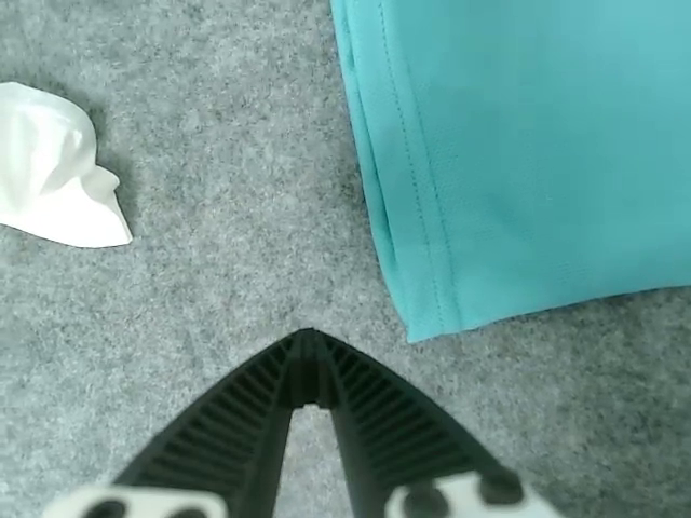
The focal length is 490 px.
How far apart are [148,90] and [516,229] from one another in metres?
0.147

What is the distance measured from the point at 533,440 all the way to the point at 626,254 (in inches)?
3.01

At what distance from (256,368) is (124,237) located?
10.6 centimetres

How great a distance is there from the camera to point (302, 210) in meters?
0.185

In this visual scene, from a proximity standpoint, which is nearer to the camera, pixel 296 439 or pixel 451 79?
pixel 451 79

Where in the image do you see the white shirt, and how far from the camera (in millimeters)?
(55, 174), 168 millimeters

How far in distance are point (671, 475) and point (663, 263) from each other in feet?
0.260

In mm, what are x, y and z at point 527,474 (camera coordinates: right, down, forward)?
(70, 81, 185)

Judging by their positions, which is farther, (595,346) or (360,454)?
(595,346)

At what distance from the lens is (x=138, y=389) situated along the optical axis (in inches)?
7.94

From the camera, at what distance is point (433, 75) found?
17.1cm

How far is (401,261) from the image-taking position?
7.12 inches

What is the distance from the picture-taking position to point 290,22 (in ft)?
0.588

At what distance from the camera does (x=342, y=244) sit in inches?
7.28

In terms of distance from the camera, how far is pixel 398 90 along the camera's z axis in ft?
0.568

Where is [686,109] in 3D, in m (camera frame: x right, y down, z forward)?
(0.115, -0.051, 0.164)

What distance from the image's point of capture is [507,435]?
0.185 m

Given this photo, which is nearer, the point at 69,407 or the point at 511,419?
the point at 511,419
